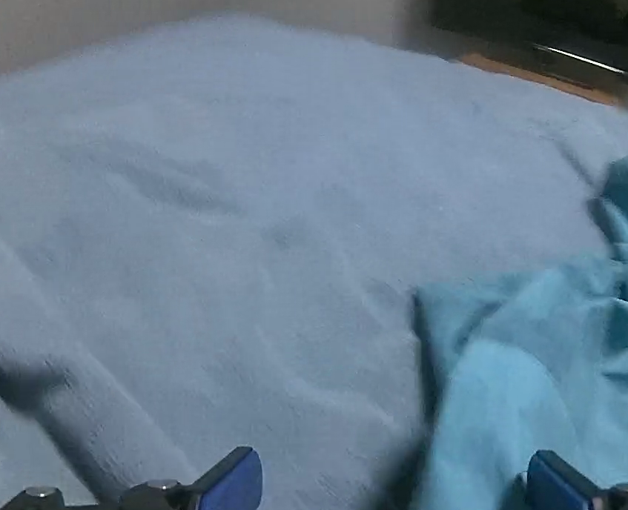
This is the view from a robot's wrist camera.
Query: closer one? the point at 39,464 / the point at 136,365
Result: The point at 39,464
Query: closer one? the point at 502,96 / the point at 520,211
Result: The point at 520,211
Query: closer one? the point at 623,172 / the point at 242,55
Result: The point at 623,172
